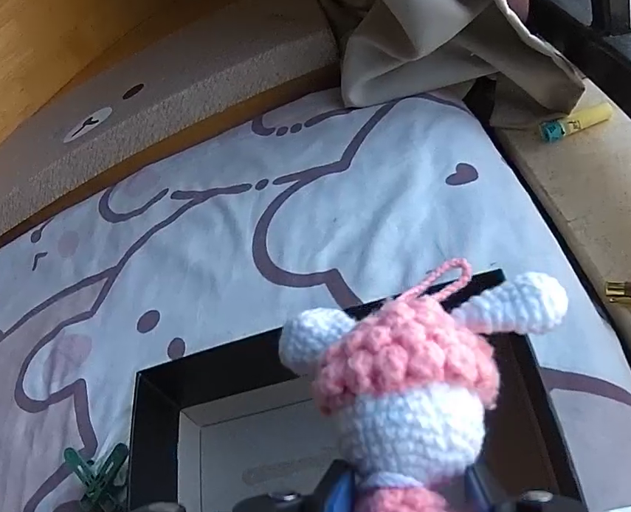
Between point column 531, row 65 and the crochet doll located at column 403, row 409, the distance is 42.0 cm.
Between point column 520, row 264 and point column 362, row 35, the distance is 27.1 cm.
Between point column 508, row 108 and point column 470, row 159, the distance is 13.0 cm.
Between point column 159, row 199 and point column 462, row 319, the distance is 42.9 cm.
